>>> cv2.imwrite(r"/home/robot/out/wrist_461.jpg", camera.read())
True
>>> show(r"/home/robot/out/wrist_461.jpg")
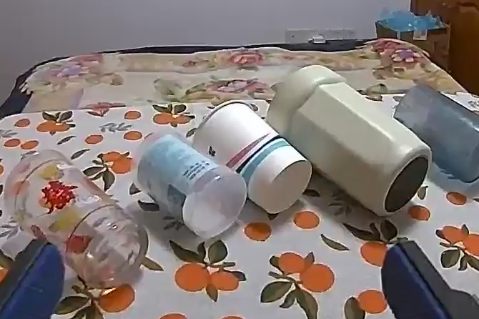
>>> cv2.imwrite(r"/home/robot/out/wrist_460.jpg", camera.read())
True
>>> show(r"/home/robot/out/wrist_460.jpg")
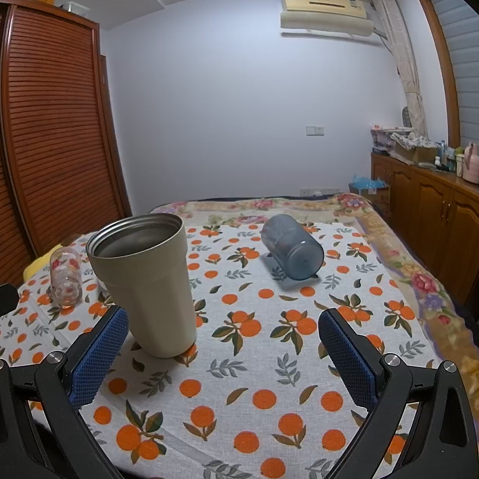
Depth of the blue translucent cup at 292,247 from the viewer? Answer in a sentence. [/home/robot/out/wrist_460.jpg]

The blue translucent cup at 292,247 sits 29.9 centimeters from the camera.

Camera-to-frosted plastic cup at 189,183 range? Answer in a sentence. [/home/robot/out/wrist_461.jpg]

Along the camera's viewing axis, the frosted plastic cup at 189,183 is 30.5 centimeters out.

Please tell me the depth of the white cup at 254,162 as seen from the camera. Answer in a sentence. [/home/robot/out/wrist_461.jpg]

The estimated depth of the white cup at 254,162 from the camera is 33.5 centimeters.

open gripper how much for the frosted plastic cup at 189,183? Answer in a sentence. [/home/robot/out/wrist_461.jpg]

The frosted plastic cup at 189,183 is roughly 5.3 centimeters across.

